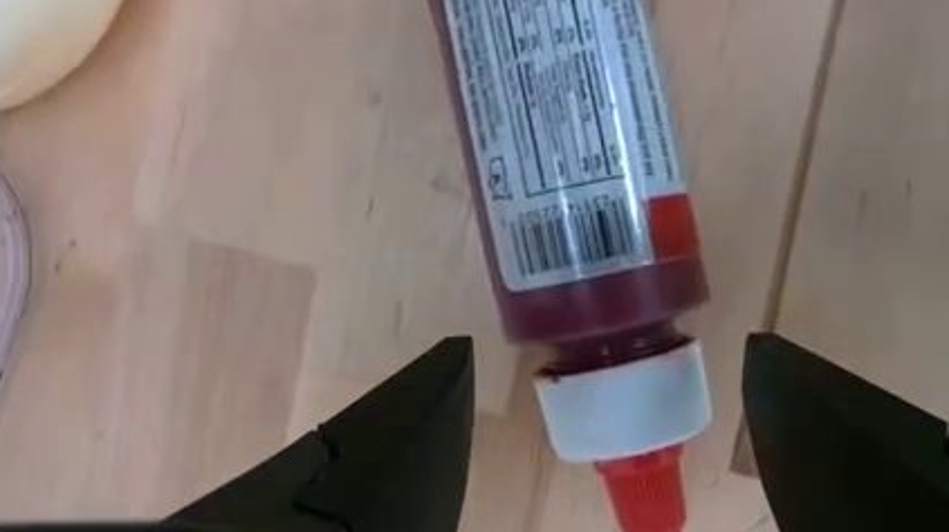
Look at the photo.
**With the white label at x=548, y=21 held still, would the gripper need to move right to line up with it? Return a boolean.**
false

**I need the gripper to get away from the white label. In the image, should it go down or up?**
down

